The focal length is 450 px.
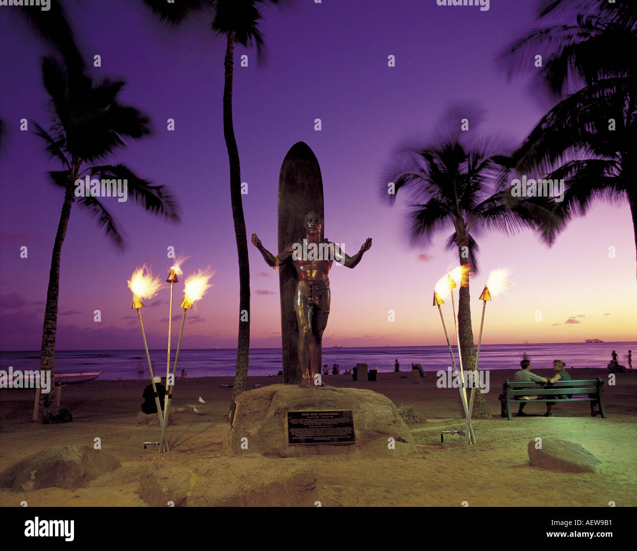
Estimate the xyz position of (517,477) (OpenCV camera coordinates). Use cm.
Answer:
(241, 244, 540)

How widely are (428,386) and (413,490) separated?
18450 mm

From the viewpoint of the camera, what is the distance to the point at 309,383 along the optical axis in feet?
25.0

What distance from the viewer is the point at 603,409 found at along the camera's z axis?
10.6 m

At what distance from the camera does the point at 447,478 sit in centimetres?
543

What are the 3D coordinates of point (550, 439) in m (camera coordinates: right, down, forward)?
(3.71, 2.62, 7.14)

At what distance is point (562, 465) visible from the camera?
18.5ft

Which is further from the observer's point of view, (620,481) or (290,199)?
(290,199)

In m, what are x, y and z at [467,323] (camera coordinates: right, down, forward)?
(4.13, 1.34, 12.41)

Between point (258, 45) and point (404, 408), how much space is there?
473 inches

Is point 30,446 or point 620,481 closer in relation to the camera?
point 620,481

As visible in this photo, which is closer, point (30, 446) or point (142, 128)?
point (30, 446)

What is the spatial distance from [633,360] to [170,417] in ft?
234

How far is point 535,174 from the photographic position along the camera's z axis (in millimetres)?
11867

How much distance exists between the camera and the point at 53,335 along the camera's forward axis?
41.2ft

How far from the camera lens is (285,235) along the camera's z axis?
8.80 meters

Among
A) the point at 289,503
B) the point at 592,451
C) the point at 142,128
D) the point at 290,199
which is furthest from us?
the point at 142,128

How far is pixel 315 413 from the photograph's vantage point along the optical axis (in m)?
6.76

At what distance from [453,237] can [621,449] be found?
10257 mm

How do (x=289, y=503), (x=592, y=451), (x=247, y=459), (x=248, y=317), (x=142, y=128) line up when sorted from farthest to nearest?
1. (x=142, y=128)
2. (x=248, y=317)
3. (x=592, y=451)
4. (x=247, y=459)
5. (x=289, y=503)

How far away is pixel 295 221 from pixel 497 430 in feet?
19.2

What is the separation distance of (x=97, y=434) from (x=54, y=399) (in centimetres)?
441
